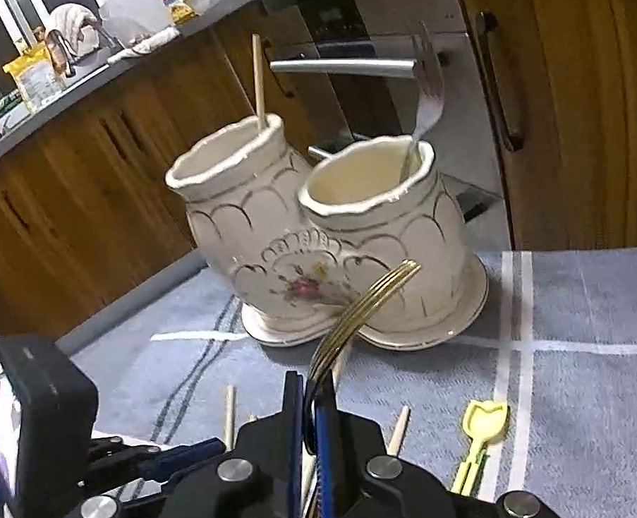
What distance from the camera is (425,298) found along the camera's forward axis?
242 millimetres

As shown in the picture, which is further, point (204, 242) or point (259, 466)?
point (204, 242)

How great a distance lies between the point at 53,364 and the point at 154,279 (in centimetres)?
139.3

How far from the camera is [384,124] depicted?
26.41 inches

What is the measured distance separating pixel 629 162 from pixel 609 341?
177mm

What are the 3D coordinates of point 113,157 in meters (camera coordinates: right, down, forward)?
(-0.635, -0.323, 1.227)

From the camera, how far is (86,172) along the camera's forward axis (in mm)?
1204

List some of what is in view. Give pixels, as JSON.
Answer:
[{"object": "gold fork", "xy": [359, 311]}]

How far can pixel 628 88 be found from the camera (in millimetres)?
256

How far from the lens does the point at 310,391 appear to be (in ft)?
0.372

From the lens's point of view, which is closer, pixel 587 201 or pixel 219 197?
pixel 219 197

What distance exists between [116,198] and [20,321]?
22.66 inches

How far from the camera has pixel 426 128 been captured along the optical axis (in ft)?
0.778

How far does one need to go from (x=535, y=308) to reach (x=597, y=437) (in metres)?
0.103

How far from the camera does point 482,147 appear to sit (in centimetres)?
48.4

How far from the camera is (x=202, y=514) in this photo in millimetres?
65

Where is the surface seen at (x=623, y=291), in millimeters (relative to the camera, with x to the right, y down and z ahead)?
(205, 19, 239)

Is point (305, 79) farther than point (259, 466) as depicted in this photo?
Yes
